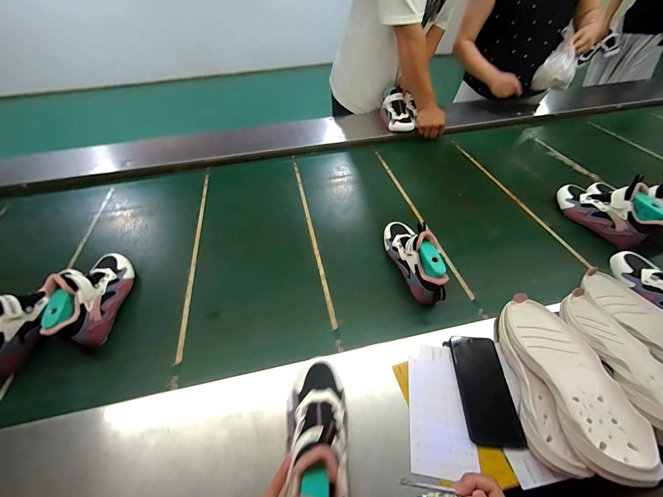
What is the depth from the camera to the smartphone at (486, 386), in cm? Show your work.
Edges: (465, 336), (501, 449)
Physical span across the line of sight: about 19.6 cm
Span in pixels = sqrt((501 - 465)^2 + (449 - 336)^2) = 119 px
Focal length: about 280 px
Distance from the camera = focal length * physical span / span in pixels = 280 * 19.6 / 119 = 46.1 cm
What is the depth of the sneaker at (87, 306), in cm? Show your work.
Edges: (113, 252), (87, 347)
Physical span across the line of sight: about 21.0 cm
Span in pixels = sqrt((113 - 87)^2 + (347 - 252)^2) = 98 px
Distance from the camera = focal length * physical span / span in pixels = 280 * 21.0 / 98 = 60.0 cm
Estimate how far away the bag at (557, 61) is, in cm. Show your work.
Edges: (573, 28), (531, 89)
Physical span across the line of sight: about 26.7 cm
Span in pixels = sqrt((573 - 531)^2 + (89 - 28)^2) = 74 px
Distance from the camera = focal length * physical span / span in pixels = 280 * 26.7 / 74 = 101.0 cm
